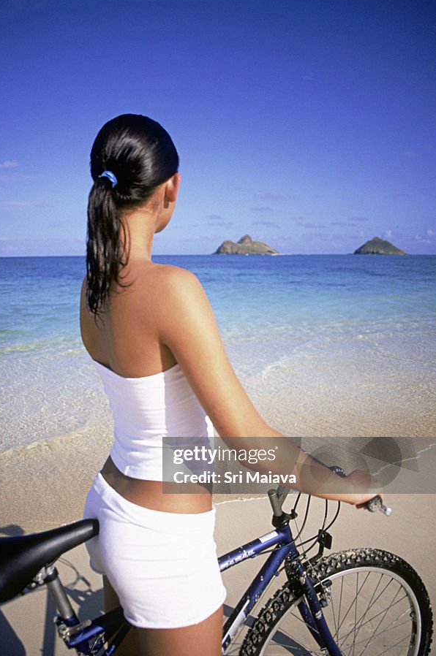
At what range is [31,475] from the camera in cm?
500

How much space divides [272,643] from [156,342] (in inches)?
94.9

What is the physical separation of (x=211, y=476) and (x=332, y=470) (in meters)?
0.38

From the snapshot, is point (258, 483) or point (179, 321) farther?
point (258, 483)

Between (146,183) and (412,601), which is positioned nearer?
(146,183)

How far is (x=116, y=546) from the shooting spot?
1.36 meters

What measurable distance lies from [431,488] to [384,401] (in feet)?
9.62

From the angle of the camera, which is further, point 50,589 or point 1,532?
point 1,532

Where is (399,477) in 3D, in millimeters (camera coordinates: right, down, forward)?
(1748, 1440, 4667)

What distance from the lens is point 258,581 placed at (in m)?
1.79

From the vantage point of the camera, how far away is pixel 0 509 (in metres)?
4.34

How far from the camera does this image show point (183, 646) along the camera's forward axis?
1348 mm

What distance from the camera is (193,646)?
4.45 feet

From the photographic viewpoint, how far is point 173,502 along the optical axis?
1.35 metres

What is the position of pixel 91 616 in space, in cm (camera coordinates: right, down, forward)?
(-79, 180, 299)

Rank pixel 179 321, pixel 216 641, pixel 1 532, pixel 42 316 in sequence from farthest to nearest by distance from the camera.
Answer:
pixel 42 316 > pixel 1 532 > pixel 216 641 > pixel 179 321

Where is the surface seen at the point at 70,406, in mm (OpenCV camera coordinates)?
(-2205, 1177, 7252)

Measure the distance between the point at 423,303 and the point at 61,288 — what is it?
69.0ft

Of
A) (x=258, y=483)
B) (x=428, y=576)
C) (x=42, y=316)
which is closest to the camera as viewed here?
(x=428, y=576)

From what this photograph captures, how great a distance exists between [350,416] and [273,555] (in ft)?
17.0

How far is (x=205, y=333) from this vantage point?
46.8 inches

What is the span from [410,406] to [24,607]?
569cm

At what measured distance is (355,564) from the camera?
1.86 m
